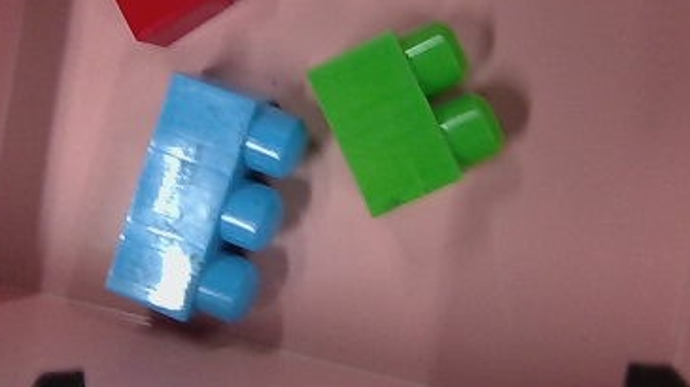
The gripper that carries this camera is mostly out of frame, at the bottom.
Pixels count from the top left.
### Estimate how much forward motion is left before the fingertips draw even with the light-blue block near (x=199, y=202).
7.5 inches

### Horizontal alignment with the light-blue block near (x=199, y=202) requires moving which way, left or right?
left

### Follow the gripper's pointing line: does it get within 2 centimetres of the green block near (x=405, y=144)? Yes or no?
no

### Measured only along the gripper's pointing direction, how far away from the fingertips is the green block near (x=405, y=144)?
6.9 inches

